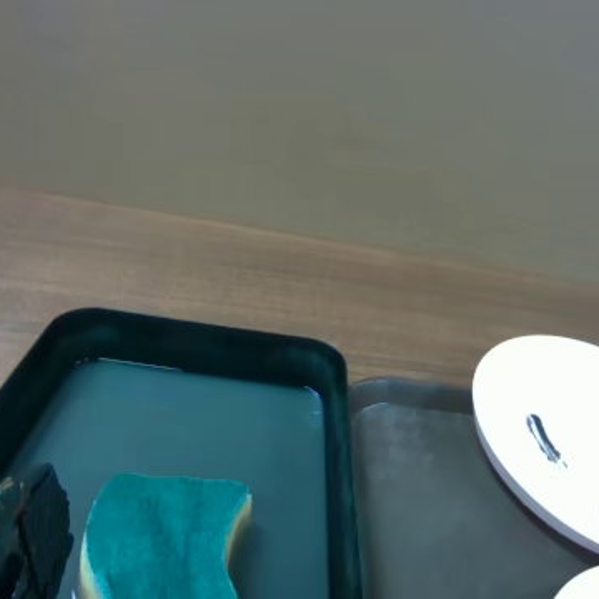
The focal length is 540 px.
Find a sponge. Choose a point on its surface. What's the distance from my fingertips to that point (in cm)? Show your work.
Where the fingertips would meet: pixel (330, 491), depth: about 9.5 cm
Sponge: pixel (167, 521), depth: about 23.9 cm
Forward = object depth - fingertip depth = 23.9 - 9.5 = 14.4 cm
Right of the fingertips: about -7.4 cm
Down from the fingertips: about 6.4 cm
Total distance = sqrt(forward^2 + right^2 + down^2) = sqrt(14.4^2 + (-7.4)^2 + 6.4^2) = 17.4 cm
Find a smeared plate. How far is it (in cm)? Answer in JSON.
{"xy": [578, 413], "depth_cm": 39.7}
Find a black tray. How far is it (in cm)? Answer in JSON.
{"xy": [456, 543], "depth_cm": 29.6}
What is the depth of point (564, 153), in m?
0.59
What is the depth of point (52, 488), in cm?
9.3
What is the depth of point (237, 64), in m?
0.54
